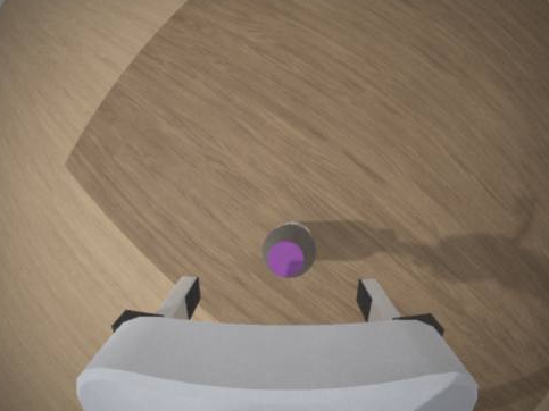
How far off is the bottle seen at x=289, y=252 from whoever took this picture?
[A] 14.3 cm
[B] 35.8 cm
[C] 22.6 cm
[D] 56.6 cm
C
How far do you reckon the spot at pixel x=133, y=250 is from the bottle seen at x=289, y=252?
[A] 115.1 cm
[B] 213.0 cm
A
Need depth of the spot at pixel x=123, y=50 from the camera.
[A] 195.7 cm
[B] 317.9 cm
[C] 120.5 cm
C
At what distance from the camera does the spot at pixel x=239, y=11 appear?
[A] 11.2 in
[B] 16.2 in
B
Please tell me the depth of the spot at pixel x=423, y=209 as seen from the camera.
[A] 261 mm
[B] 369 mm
B
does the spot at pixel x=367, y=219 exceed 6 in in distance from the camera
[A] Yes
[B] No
A
